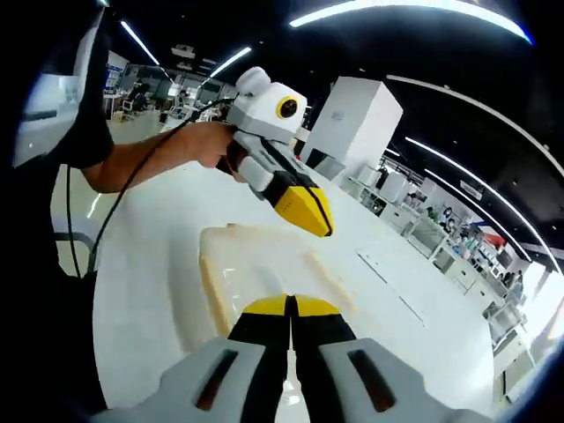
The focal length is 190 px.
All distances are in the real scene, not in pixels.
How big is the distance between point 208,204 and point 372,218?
883 millimetres

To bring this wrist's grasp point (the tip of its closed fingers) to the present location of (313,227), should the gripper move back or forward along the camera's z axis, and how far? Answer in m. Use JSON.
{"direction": "forward", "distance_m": 0.031}

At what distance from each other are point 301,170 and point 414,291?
0.529 metres

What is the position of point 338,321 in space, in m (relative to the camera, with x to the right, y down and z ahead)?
(0.022, 0.052, 0.078)

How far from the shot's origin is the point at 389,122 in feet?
9.886

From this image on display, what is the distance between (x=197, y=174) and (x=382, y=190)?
2.605 metres

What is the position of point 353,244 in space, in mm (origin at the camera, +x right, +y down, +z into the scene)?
(192, 95, 557)

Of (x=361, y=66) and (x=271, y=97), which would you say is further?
(x=361, y=66)

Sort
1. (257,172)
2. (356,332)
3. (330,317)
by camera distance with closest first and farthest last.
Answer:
(330,317) → (257,172) → (356,332)

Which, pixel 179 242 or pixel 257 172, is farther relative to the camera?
pixel 179 242

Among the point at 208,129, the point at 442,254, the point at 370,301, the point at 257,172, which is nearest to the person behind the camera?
the point at 257,172

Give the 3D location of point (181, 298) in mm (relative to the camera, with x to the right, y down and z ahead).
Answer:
(-138, 104, 183)

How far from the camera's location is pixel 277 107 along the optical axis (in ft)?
0.575

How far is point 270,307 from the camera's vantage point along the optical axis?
92 millimetres

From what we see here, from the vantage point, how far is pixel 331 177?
1723 millimetres

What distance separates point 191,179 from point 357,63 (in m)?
3.524

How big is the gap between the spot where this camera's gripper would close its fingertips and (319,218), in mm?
61

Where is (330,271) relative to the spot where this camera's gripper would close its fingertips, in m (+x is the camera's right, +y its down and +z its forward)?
(0.071, 0.068, 0.251)

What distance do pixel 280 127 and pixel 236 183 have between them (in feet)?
1.341

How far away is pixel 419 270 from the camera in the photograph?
627 millimetres

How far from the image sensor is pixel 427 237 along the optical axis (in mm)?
1800

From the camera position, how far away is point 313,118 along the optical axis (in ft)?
12.280

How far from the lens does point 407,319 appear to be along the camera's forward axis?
1.049 ft

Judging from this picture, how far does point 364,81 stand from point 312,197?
3718 millimetres

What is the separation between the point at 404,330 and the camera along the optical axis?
28.5cm

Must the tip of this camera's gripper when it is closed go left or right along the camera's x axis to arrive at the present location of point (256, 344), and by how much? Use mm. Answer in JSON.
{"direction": "left", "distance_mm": 25}
